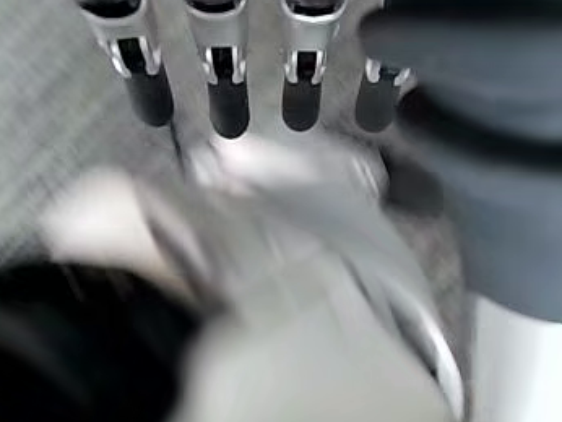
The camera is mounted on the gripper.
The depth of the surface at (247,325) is 14.8 centimetres.
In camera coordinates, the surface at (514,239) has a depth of 6.9 centimetres.
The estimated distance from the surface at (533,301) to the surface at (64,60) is 74.1 centimetres.
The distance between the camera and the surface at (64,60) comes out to 70.3 centimetres.
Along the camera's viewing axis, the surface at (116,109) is 69.5 centimetres out.
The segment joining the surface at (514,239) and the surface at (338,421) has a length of 9.0 centimetres.
